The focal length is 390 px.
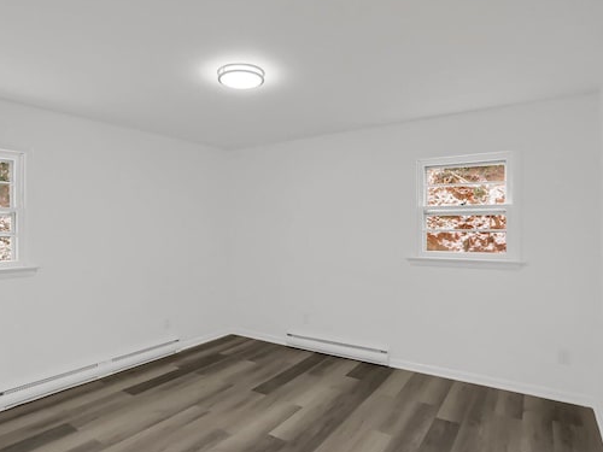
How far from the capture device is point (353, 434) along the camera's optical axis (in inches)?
113

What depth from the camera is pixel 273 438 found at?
9.09 ft

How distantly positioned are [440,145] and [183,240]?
316cm

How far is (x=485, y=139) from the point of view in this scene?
382cm

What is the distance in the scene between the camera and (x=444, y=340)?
401 centimetres

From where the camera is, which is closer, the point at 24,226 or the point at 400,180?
the point at 24,226

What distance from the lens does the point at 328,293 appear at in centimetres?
474

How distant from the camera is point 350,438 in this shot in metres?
2.81

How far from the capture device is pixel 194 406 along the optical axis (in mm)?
3217

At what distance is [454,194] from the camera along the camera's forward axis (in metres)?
4.08

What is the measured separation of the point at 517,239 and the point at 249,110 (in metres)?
2.73

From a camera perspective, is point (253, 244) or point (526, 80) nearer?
point (526, 80)

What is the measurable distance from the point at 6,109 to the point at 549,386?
17.2 feet

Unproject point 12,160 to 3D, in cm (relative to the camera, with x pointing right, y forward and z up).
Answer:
(-255, 328, 57)

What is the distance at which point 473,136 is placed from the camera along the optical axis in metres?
3.87

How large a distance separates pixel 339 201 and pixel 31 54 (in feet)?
10.6

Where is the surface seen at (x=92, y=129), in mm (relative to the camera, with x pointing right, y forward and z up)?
(-2119, 3830, 975)

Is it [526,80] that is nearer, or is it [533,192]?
[526,80]

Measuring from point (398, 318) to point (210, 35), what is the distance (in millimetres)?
3308

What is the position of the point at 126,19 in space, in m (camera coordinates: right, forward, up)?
(-0.91, 1.99, 1.07)

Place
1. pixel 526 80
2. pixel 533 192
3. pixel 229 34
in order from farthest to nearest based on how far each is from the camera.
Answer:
pixel 533 192 → pixel 526 80 → pixel 229 34

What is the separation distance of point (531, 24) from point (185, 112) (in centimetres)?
276

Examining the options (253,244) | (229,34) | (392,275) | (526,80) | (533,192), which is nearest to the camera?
(229,34)
